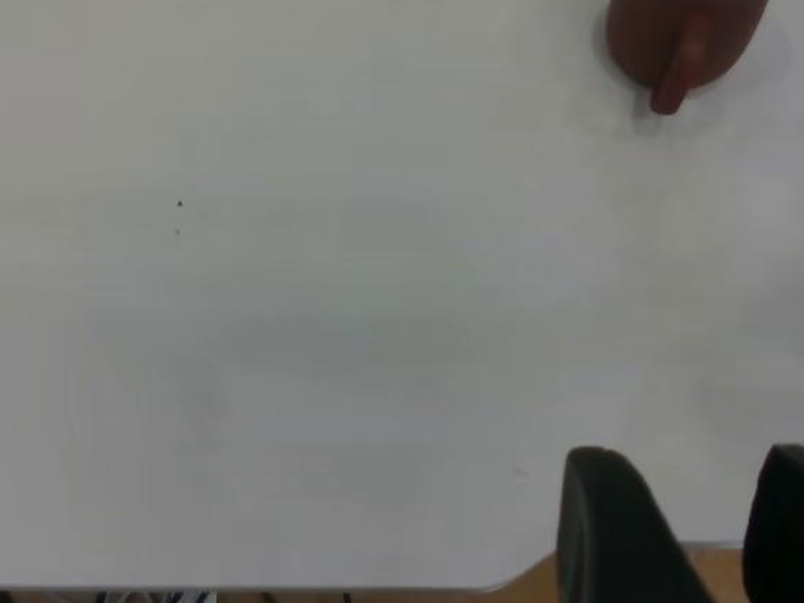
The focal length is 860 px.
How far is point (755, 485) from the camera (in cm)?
46.4
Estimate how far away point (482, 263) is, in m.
0.519
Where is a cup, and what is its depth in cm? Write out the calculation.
Location: (683, 21)
Edges: (607, 40), (749, 40)
Span in the image = 749 - 607 = 142 px
Physical span ~ 8.9 cm
Distance from the camera = focal length * physical span / span in the image = 860 * 8.9 / 142 = 53.9 cm
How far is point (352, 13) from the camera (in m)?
0.602
